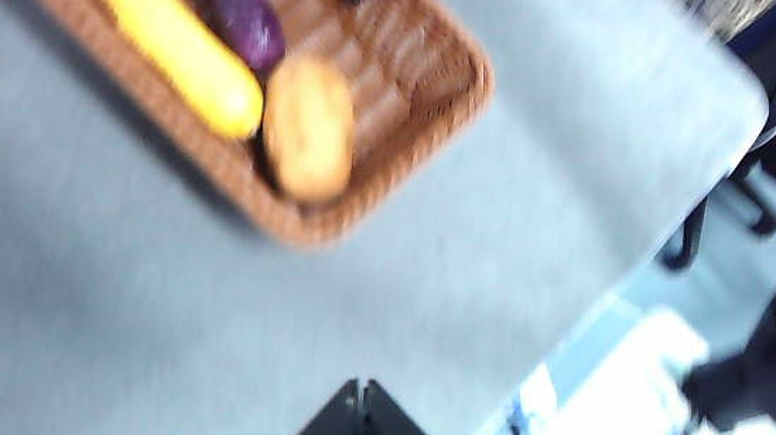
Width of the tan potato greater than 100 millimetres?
no
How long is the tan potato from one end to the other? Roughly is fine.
about 100 millimetres
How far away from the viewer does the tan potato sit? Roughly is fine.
about 422 millimetres
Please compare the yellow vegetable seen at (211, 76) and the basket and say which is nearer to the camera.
the yellow vegetable
